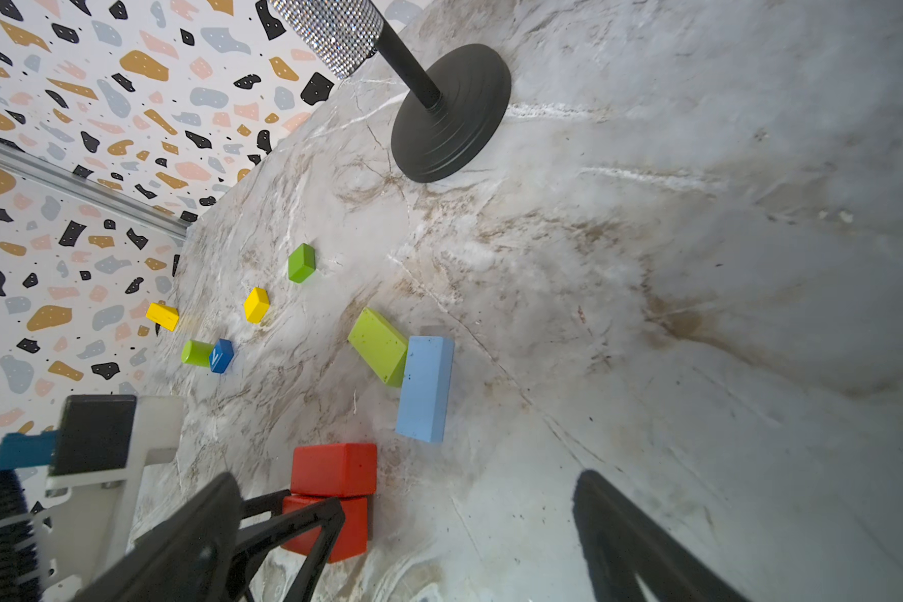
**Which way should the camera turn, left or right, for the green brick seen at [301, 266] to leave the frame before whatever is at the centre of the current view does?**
right

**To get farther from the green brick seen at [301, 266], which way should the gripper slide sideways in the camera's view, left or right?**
right

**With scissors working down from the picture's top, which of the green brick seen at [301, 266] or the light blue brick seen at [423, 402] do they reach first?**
the green brick

